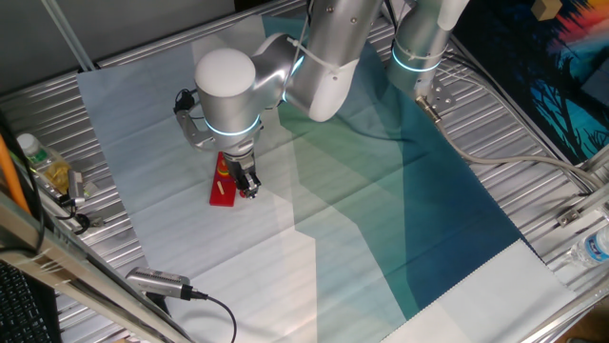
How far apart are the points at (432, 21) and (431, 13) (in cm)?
2.0
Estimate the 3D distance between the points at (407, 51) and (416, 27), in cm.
7.4
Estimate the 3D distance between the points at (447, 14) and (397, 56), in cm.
18.9
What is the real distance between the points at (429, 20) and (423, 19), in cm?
1.4
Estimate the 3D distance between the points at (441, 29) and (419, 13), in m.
0.06
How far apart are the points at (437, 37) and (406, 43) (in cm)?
7.2
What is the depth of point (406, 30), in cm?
101.4
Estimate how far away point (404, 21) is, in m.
1.02
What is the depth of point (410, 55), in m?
1.05
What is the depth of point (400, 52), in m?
1.07
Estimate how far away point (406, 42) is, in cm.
103.2
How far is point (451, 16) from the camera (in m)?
0.94
